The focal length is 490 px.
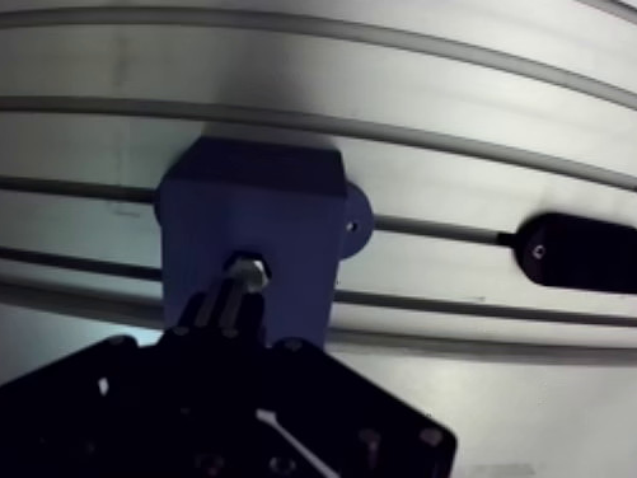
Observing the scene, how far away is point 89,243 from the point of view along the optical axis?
0.272 m

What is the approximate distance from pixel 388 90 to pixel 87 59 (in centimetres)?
16.0

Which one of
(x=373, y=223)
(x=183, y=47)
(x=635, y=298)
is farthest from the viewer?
(x=635, y=298)

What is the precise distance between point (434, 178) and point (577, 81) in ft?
0.342

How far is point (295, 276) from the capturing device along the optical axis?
20.2 cm

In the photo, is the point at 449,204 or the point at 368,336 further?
the point at 368,336

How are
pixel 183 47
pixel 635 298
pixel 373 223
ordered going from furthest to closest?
pixel 635 298 > pixel 373 223 > pixel 183 47

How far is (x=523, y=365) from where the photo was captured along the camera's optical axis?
29.9 centimetres

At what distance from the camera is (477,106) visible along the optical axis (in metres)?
0.240

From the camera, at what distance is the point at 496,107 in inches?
9.44

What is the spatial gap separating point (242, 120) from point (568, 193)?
191 millimetres

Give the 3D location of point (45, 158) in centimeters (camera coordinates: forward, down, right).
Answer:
(24.8, -4.8, -15.8)

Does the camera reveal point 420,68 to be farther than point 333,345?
No

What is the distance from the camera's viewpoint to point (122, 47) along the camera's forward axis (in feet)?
0.736

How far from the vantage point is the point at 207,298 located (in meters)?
0.161

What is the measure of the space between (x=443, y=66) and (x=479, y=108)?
0.098 ft

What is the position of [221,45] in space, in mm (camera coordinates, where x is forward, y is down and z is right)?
(226, -97, -48)

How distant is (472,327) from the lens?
300 mm

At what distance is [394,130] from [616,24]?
0.477 ft

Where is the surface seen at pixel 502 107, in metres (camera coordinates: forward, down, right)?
(0.239, -0.070, 0.098)

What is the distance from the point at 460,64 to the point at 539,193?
89 mm

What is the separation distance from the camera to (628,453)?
1.150 ft

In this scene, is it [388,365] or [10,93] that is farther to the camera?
[388,365]
